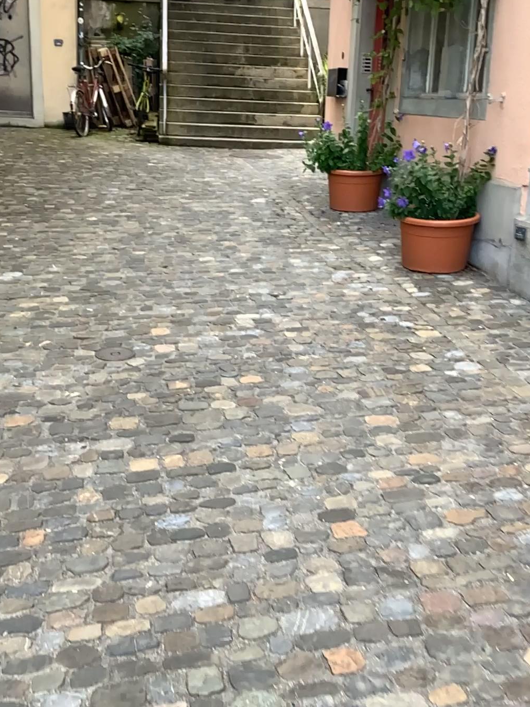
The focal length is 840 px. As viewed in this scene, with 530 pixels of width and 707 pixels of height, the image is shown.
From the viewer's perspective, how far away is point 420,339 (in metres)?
4.29

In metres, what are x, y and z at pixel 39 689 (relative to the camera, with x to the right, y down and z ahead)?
(-0.53, 0.79, 1.99)

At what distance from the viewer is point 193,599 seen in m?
2.32

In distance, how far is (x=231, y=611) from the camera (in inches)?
89.4

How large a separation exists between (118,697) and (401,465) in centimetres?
141

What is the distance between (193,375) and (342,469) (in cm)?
104

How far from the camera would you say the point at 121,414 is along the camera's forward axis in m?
3.41

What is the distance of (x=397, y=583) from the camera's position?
7.85 ft

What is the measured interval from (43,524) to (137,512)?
29 centimetres

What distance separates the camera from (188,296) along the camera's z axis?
16.0 ft

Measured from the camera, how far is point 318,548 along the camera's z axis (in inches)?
101

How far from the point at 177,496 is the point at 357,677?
0.99 metres

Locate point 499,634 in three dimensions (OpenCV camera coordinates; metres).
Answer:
(0.61, 0.73, 2.18)

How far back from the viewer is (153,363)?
3.91 meters

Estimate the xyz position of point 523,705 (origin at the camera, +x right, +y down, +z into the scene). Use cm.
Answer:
(60, 81, 194)

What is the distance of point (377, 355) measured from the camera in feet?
13.4
